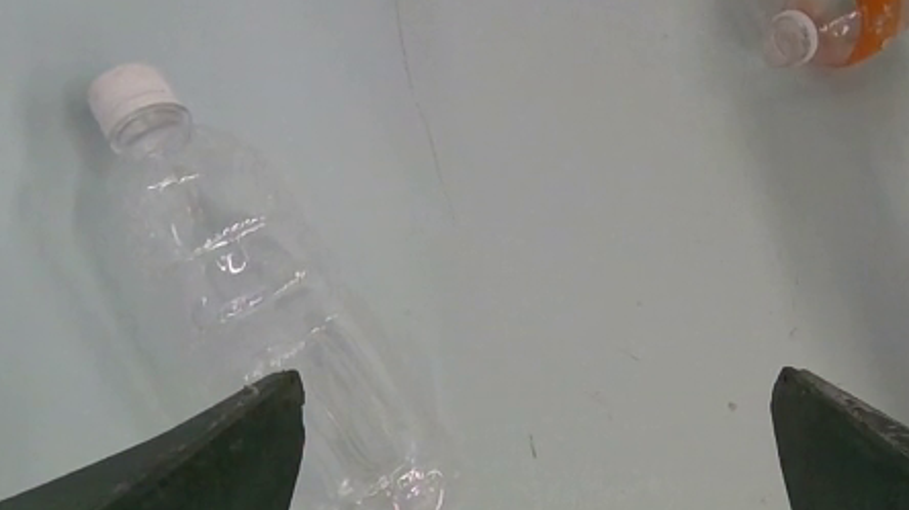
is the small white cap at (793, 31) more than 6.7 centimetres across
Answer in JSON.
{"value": false}

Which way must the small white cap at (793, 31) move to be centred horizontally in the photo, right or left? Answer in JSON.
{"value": "left"}

